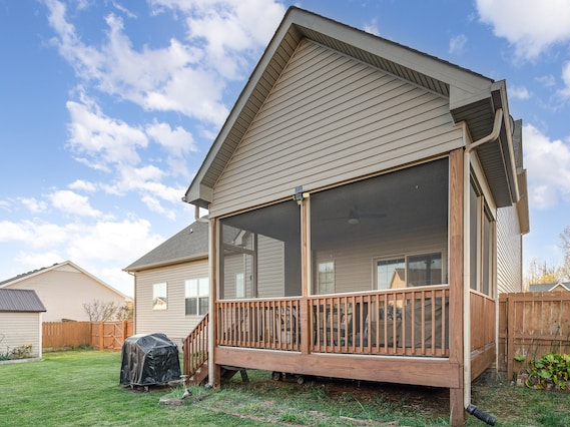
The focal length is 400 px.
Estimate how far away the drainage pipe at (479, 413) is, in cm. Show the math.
Edges: (466, 406), (496, 423)
Actual size ≈ 37.2 cm
Size in the image = √((496 − 466)² + (423 − 406)²) = 34 px
Depth = focal length × actual size / size in the image = 400 × 37.2 / 34 = 437.6 cm
